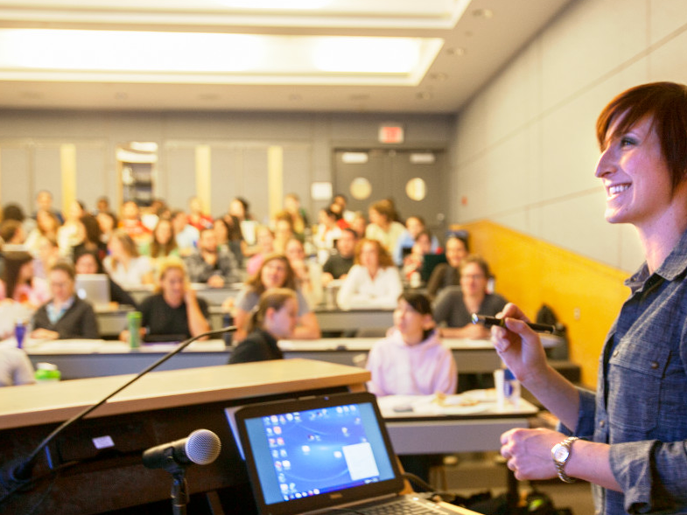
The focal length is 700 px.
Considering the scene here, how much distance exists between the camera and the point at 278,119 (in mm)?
11819

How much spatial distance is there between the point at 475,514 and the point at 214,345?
3858 millimetres

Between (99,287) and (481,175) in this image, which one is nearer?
(99,287)

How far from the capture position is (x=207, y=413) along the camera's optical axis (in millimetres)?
1614

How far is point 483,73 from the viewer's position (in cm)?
883

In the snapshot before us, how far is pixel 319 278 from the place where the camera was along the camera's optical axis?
7538 mm

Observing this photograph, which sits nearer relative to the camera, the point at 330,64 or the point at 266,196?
the point at 330,64

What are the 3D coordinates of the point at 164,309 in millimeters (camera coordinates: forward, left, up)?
(5931, 1487, -430)

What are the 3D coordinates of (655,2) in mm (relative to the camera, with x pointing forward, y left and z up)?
(4556, -2086, 1713)

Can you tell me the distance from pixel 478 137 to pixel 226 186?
438cm

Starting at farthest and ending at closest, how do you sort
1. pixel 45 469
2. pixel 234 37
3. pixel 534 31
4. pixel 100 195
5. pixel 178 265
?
pixel 100 195, pixel 234 37, pixel 534 31, pixel 178 265, pixel 45 469

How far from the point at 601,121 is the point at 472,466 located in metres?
3.48

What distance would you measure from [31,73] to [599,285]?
26.2 ft

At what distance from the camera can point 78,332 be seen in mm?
5734

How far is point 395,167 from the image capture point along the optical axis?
1205cm

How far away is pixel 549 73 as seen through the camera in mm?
6700

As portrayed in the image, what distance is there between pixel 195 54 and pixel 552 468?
364 inches

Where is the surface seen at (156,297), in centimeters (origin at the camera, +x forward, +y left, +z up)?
(600, 157, -34)

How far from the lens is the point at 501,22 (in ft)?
22.0

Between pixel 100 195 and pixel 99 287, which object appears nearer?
pixel 99 287

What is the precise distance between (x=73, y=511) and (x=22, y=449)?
156 mm

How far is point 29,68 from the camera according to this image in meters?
9.61

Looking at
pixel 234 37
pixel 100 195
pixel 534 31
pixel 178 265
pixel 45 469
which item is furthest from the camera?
pixel 100 195
